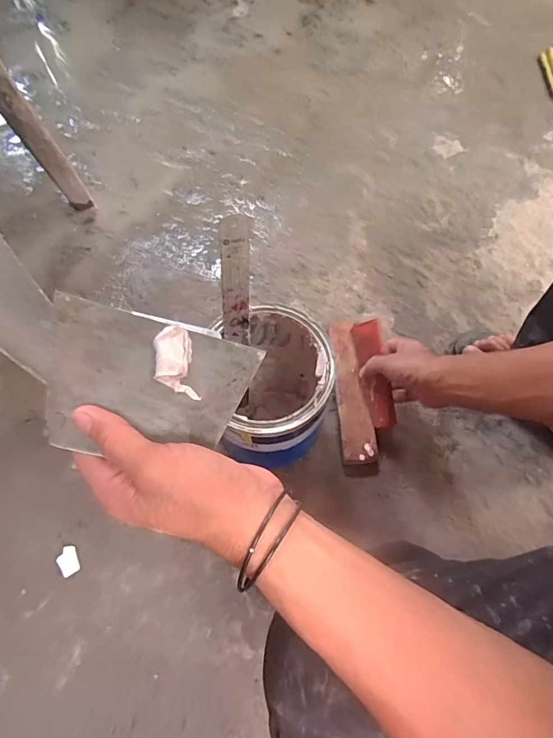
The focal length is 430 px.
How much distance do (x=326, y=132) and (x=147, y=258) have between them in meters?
0.455

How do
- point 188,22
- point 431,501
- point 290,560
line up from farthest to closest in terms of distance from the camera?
point 188,22
point 431,501
point 290,560

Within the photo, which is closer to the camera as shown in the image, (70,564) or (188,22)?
(70,564)

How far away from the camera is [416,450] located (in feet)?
2.183

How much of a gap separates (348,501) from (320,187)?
592 mm

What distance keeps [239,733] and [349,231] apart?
0.784 metres

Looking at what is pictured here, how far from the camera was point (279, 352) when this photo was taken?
2.115ft

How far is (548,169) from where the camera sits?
863mm

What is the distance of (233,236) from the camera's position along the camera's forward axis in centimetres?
44.5

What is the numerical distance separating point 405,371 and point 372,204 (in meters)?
0.445

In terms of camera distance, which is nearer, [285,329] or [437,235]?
[285,329]

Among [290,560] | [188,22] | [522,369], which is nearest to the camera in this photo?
[290,560]

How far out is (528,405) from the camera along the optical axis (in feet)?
1.376

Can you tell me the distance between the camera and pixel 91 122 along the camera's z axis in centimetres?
89.5

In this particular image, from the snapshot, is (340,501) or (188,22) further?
(188,22)

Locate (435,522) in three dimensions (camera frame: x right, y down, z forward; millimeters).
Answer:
(226, 218, 617)

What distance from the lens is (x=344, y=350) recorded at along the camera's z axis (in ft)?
2.284

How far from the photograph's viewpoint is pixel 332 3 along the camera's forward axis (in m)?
1.048

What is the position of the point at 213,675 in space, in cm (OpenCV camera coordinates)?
(-8.1, 39.4, 56.0)

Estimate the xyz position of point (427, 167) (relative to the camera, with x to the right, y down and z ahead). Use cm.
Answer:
(30.6, -40.8, 88.0)

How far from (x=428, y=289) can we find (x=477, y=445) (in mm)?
283

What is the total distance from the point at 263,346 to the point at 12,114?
0.478m

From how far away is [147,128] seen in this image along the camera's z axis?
2.935 feet
